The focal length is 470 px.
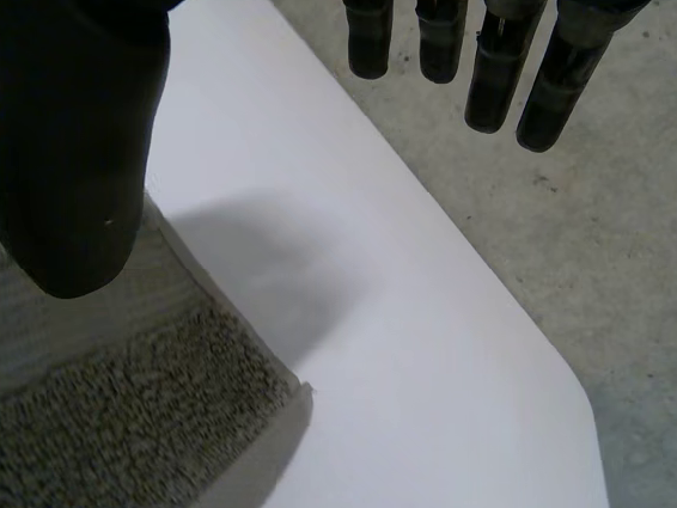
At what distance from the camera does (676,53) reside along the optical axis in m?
0.43

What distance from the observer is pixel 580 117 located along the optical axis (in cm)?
48.0

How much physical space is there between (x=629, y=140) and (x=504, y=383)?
28.5 cm

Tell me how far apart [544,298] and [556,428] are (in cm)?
17.4

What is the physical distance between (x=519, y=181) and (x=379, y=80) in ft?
0.65

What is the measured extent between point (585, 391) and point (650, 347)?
91 mm

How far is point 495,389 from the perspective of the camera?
372 millimetres

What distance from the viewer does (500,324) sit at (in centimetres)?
47.3

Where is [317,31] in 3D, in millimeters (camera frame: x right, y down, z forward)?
(-25, -267, 558)

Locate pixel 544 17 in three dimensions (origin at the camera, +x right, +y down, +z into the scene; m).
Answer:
(0.210, -0.241, 0.467)

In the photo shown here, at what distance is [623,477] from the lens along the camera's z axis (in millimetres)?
575

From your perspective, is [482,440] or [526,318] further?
[526,318]

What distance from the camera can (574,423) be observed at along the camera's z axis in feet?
1.50

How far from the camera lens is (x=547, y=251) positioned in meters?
0.53

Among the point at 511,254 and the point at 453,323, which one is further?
the point at 511,254

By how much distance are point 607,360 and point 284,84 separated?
473 mm

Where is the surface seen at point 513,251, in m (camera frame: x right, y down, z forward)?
(0.205, -0.003, 0.547)

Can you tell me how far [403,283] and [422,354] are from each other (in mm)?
65

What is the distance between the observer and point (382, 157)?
0.52m

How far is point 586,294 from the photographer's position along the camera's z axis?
52.9 cm

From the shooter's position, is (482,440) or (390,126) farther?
(390,126)
